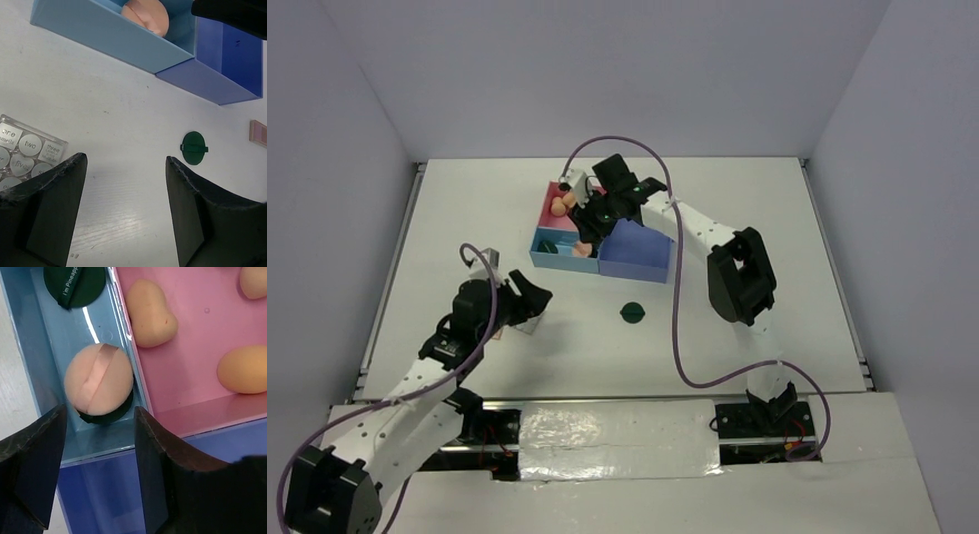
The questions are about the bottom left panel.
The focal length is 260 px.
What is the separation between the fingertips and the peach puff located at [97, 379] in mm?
59 mm
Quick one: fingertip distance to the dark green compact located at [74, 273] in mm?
126 mm
